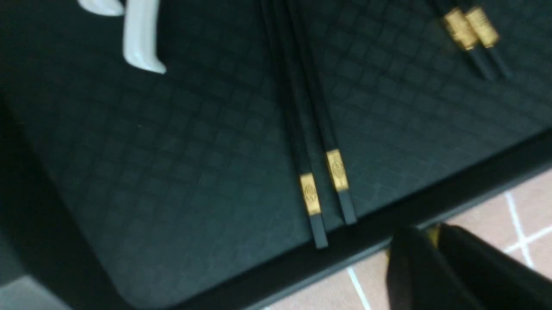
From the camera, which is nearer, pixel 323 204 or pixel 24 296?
pixel 24 296

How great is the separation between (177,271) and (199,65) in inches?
3.70

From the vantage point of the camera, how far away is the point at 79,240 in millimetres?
169

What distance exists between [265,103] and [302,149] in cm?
2.7

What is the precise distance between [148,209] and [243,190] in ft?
0.140

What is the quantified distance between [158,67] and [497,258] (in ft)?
0.450

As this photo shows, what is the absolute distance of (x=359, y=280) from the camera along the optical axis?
20.1 cm

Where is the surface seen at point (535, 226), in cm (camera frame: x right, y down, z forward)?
(14.6, 3.8, 22.1)

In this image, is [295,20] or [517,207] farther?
[517,207]

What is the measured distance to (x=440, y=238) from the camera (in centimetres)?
10.9

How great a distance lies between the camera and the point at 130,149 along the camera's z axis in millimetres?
167

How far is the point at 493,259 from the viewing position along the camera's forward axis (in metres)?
0.098

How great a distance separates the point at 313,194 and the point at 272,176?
2.1 cm

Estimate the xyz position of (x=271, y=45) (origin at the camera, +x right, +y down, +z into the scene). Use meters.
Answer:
(-0.003, -0.051, 0.172)

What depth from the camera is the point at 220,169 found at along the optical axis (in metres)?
0.177

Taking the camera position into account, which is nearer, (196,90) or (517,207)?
(196,90)

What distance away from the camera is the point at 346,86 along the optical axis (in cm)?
18.4

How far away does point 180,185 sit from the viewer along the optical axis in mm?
174

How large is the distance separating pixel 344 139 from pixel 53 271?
0.137 metres

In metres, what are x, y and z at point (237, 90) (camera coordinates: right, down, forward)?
(-0.018, -0.031, 0.173)

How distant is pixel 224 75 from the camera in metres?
0.171
